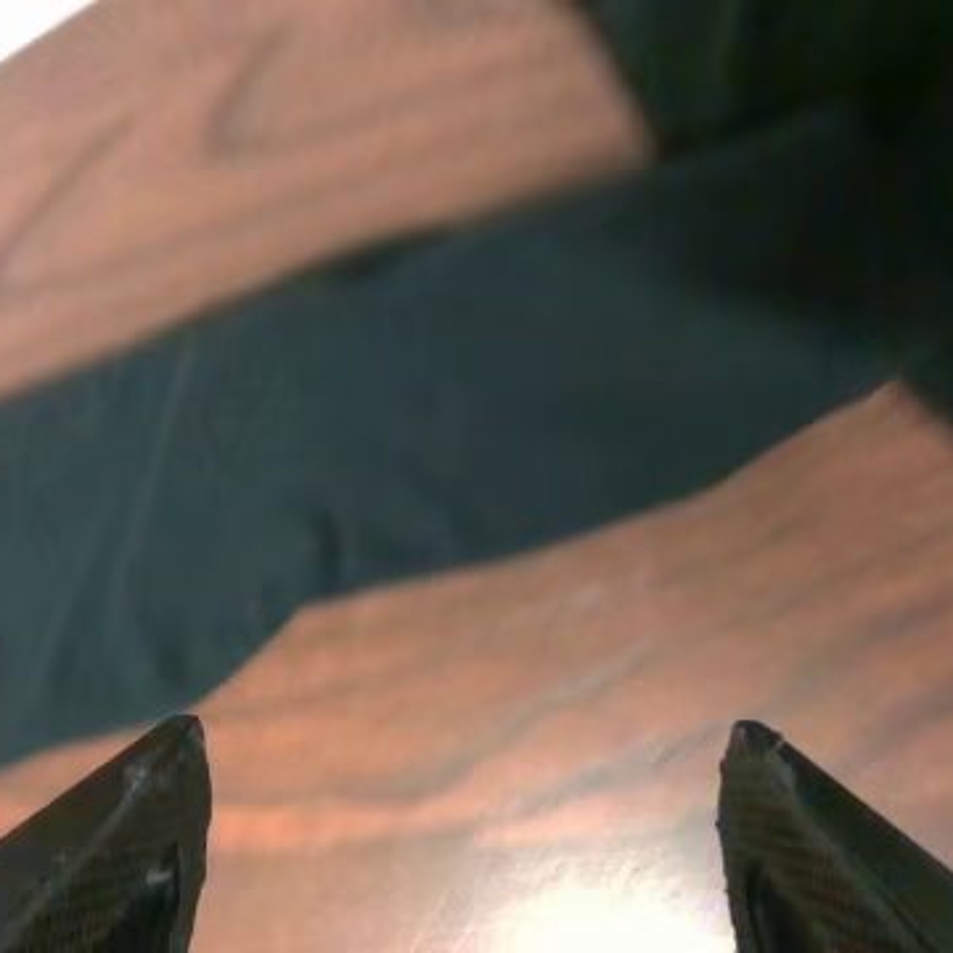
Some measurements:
The axial distance from the jaws to the black cloth at <517, 374> is 18 cm.
To grasp the black cloth at <517, 374>, the jaws have to slide right.
